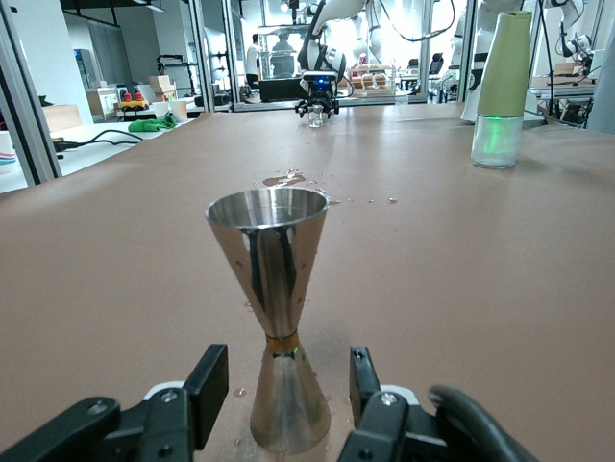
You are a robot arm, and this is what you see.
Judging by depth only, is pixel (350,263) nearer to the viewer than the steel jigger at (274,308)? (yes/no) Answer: No.
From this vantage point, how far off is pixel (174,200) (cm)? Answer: 54
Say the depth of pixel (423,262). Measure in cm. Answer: 34
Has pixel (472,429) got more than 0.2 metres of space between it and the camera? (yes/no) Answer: No.
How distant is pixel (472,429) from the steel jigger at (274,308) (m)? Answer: 0.08
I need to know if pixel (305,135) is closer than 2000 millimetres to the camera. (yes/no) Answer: Yes.
